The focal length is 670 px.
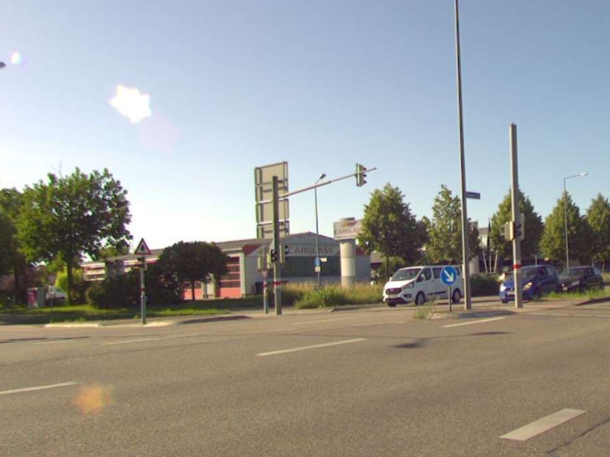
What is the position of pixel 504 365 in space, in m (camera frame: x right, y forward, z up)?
(3.11, 10.09, -2.09)

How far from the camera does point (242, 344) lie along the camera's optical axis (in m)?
14.9

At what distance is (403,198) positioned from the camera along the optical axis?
5095 cm

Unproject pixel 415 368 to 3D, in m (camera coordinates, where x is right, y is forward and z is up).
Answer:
(1.74, 10.31, -2.14)

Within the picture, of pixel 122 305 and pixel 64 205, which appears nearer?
pixel 122 305

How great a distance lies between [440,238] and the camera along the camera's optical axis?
55662 mm

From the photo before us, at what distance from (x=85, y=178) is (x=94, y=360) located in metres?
45.4

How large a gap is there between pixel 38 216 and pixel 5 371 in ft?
152

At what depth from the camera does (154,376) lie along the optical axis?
10.8 meters

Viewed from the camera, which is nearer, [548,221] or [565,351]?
[565,351]

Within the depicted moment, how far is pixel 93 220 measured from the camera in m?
52.7

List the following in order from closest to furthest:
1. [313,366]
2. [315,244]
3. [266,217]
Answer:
1. [313,366]
2. [266,217]
3. [315,244]

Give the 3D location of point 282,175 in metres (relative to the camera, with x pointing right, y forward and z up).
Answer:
(-0.91, 31.59, 2.34)

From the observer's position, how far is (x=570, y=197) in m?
74.0

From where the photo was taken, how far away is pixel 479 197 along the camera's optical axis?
2086cm

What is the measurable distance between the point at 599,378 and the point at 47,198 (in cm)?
4967

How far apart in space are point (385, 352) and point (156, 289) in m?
40.2

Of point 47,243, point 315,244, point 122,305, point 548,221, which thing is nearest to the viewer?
point 122,305

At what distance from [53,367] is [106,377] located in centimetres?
203

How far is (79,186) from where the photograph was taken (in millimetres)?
54372

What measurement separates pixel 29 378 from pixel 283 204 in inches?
821

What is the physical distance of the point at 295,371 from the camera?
34.6 ft

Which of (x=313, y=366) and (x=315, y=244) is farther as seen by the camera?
(x=315, y=244)
